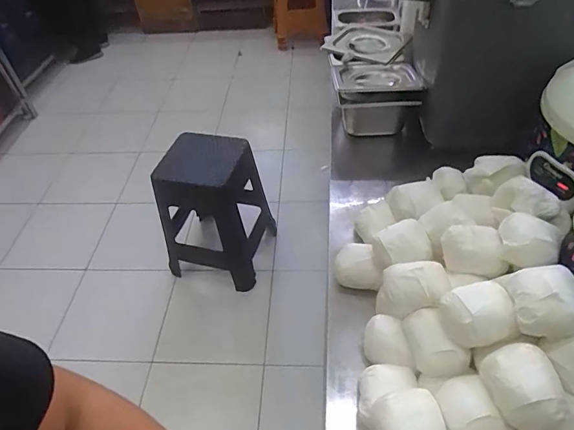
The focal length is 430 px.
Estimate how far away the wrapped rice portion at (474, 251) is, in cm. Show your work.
Edges: (444, 263), (508, 263)
True size ≈ 8.7 cm
Size in pixels = 508 - 444 = 64 px
Depth = focal length * true size / size in pixels = 430 * 8.7 / 64 = 58.5 cm
